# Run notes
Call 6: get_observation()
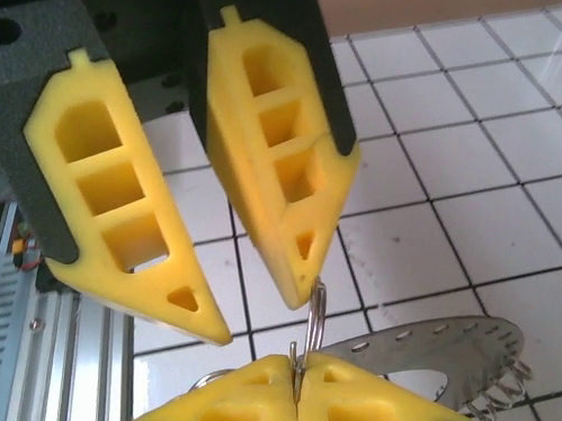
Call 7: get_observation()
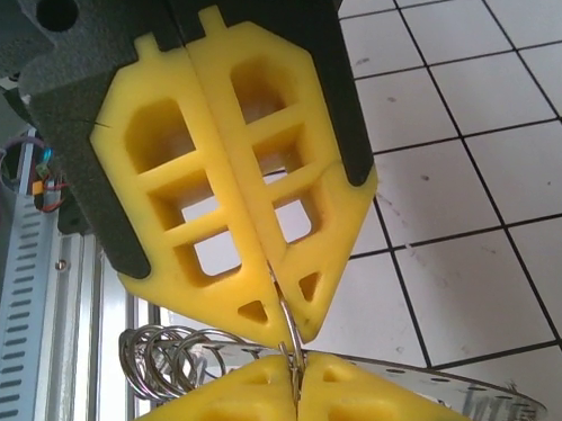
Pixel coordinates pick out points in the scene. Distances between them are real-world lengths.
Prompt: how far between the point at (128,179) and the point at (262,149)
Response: 2.4 cm

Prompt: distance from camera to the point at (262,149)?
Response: 8.1 cm

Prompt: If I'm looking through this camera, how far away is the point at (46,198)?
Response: 41.7 cm

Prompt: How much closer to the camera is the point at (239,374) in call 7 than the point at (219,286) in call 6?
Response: 32.3 cm

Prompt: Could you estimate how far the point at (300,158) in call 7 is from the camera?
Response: 8.7 cm

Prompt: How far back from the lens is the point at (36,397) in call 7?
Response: 33.7 cm

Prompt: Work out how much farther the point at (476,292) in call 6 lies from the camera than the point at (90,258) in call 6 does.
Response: 30.4 cm

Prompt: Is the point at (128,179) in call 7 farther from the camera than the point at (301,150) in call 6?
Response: no

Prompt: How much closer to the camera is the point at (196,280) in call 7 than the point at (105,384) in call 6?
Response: 27.2 cm

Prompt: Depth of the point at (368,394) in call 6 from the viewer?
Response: 7.1 cm

